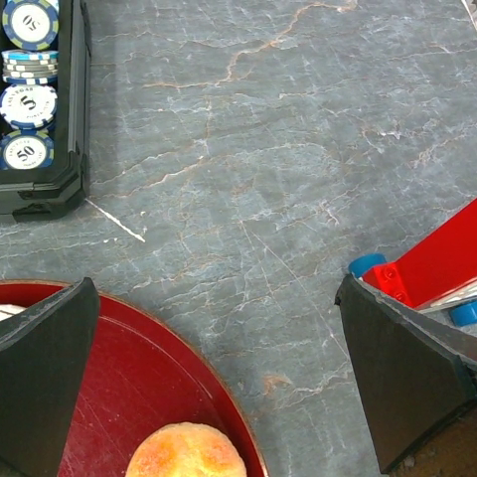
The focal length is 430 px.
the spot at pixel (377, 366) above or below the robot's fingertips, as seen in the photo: Below.
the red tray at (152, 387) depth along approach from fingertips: 17 millimeters.
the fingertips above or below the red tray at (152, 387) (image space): Above.
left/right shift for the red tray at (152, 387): 42 millimeters to the left.
